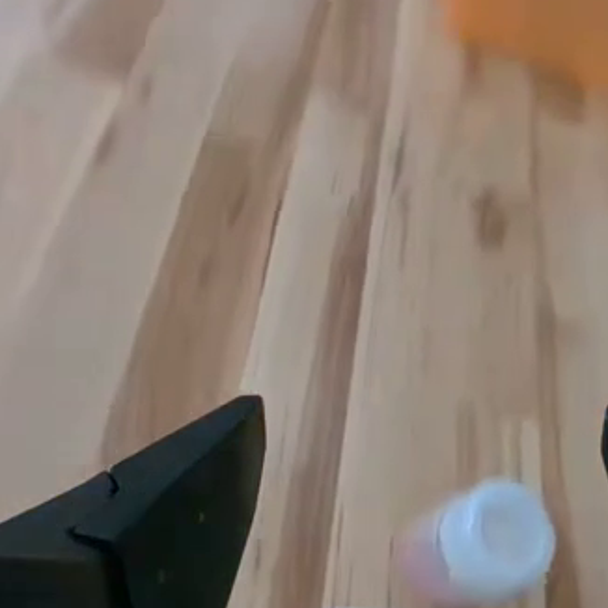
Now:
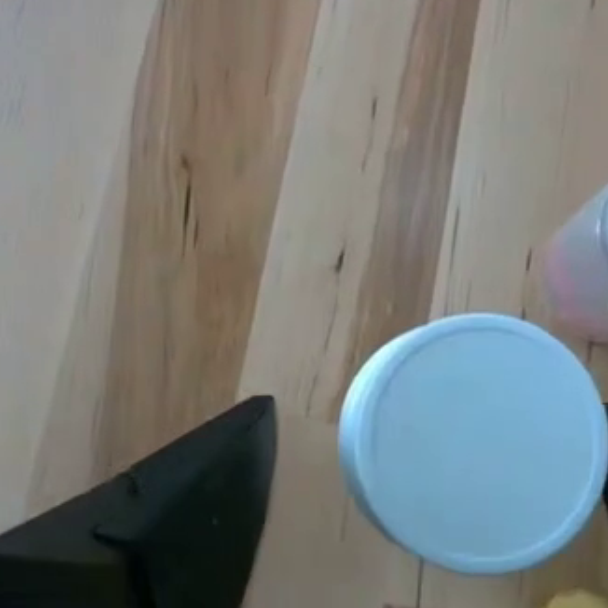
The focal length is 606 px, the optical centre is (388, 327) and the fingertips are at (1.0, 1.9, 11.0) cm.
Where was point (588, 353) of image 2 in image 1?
out of view
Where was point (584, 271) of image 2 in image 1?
[429, 565]
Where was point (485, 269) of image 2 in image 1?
[361, 552]
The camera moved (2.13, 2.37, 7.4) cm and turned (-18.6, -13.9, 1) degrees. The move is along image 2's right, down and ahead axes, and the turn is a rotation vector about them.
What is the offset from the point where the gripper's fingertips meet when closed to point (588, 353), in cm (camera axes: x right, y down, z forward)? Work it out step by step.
Match in image 1: out of view, so can't triangulate
Depth ≈ 15.7 cm
Right of the camera = (x − centre x) × depth / focal length = (588 − 388) × 15.7 / 606 = 5.2 cm
Down from the camera = (y − centre y) × depth / focal length = (353 − 327) × 15.7 / 606 = 0.7 cm
Offset = (right, down, depth) − fingertips = (5.2, 0.7, 15.7) − (1.0, 1.9, 11.0) = (4.2, -1.2, 4.7) cm
Between the fingers? no
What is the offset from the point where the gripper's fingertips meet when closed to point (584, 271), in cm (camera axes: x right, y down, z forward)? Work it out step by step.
Match in image 1: (429, 565)
Lens distortion: small
With the camera's turn undone = (429, 565) rotated by (18.6, 13.9, -1) degrees = (577, 360)
Disparity in y = 360 − 271 = 89 px
Pixels from centre = 360 − 327 = 33 px
Depth = (focal length × move down − pixels from centre × move ahead) / disparity = (606 × 2.37 − 33 × 7.4) / 89 = (1436.22 − 244.2) / 89 = 1192.02 / 89 = 13.4 cm
Right of the camera = (x − centre x) × depth / focal length = (584 − 388) × 13.4 / 606 = 4.3 cm
Down from the camera = (y − centre y) × depth / focal length = (271 − 327) × 13.4 / 606 = -1.2 cm
Offset = (right, down, depth) − fingertips = (4.3, -1.2, 13.4) − (1.0, 1.9, 11.0) = (3.3, -3.1, 2.4) cm
Between the fingers? no
